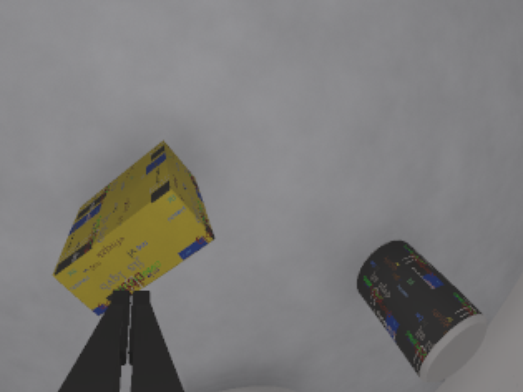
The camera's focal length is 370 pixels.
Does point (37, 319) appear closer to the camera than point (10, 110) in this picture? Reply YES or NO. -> NO
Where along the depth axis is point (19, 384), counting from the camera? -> 29.3 cm
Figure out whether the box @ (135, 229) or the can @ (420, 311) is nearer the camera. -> the box
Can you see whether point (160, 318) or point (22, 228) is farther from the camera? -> point (160, 318)
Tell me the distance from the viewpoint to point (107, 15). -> 19.5 cm
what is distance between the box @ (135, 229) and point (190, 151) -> 9.6 cm
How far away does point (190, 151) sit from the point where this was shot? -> 24.6 cm
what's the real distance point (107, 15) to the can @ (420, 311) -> 30.1 cm
